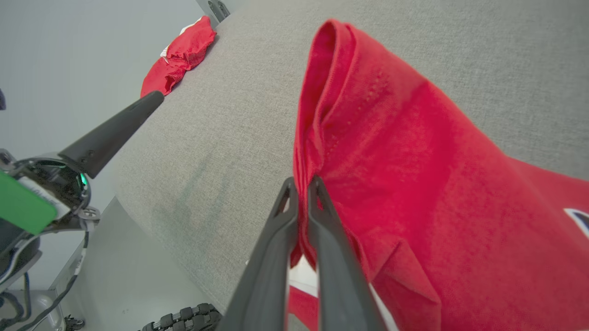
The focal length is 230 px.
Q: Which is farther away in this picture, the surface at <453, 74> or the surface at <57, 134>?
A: The surface at <57, 134>
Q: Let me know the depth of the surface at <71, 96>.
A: 66 centimeters
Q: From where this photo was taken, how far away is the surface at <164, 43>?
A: 83 centimeters
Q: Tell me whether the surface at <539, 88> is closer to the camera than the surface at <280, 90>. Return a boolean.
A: True
